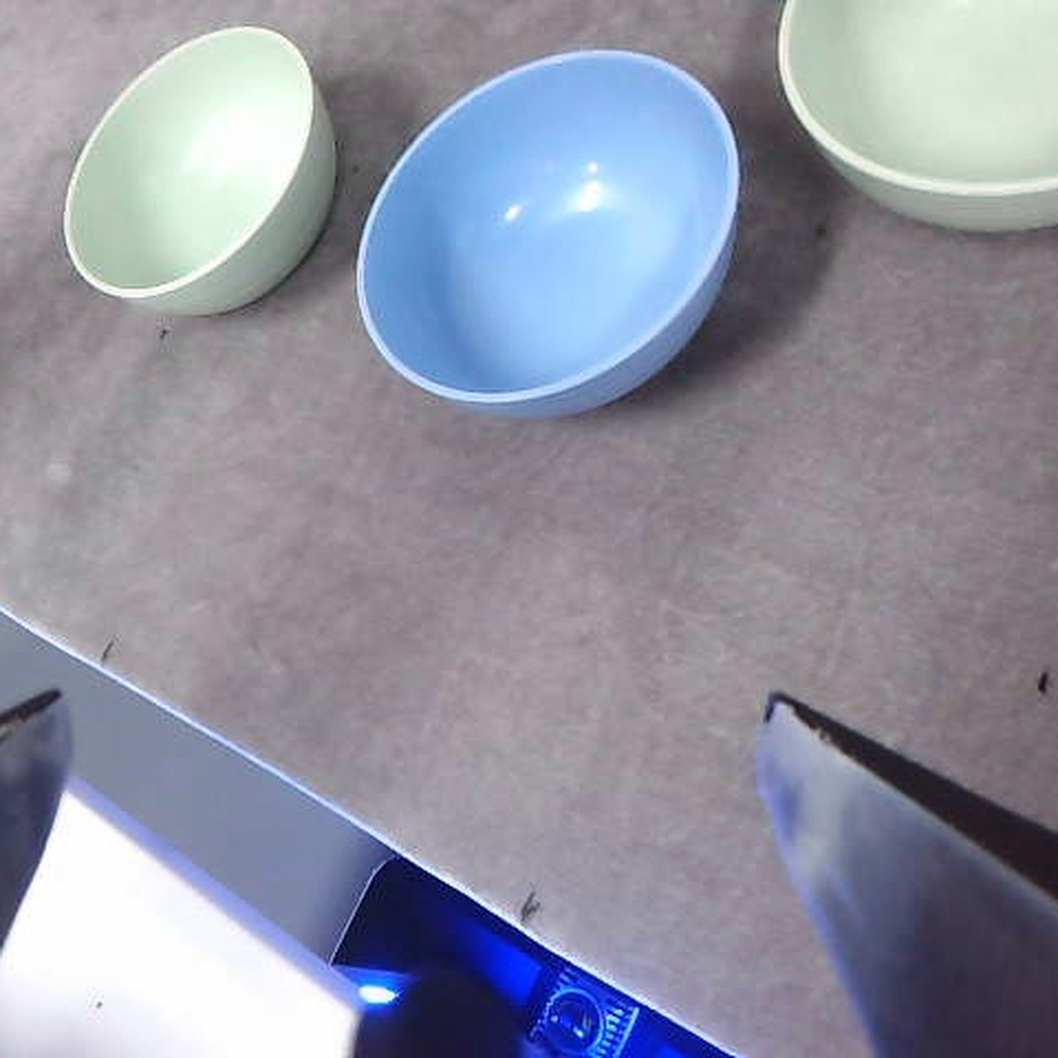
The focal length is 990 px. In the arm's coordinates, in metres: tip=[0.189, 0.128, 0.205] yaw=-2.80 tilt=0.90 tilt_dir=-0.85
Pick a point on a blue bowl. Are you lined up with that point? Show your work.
Blue bowl: pixel (547, 247)
Going straight down, the gripper lands at: (699, 876)
Gap right in the picture: about -0.030 m
Gap up in the picture: about 0.239 m
Picture right, in the arm's axes = (cos(yaw), sin(yaw)) = (cos(-2.80), sin(-2.80)) = (-0.942, -0.335)
Picture up, in the arm's axes = (-sin(yaw), cos(yaw)) = (0.335, -0.942)
Move = gap right * picture right + gap up * picture up = -0.030 * (-0.942, -0.335) + 0.239 * (0.335, -0.942) = (0.108, -0.215) m
Target = tip + move = (0.189, 0.128) + (0.108, -0.215) = (0.297, -0.087) m
Distance to move = sqrt(0.108^2 + (-0.215)^2) = 0.241 m
Lined up (within 0.02 m)? 0.241 >= 0.02, so no
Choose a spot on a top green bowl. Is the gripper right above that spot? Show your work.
Top green bowl: pixel (959, 111)
Going straight down, the gripper lands at: (699, 876)
Gap right in the picture: about 0.117 m
Gap up in the picture: about 0.237 m
Picture right, in the arm's axes = (cos(yaw), sin(yaw)) = (cos(-2.80), sin(-2.80)) = (-0.942, -0.335)
Picture up, in the arm's axes = (-sin(yaw), cos(yaw)) = (0.335, -0.942)
Move = gap right * picture right + gap up * picture up = 0.117 * (-0.942, -0.335) + 0.237 * (0.335, -0.942) = (-0.031, -0.262) m
Target = tip + move = (0.189, 0.128) + (-0.031, -0.262) = (0.158, -0.134) m
Distance to move = sqrt((-0.031)^2 + (-0.262)^2) = 0.264 m
Lined up (within 0.02 m)? 0.264 >= 0.02, so no
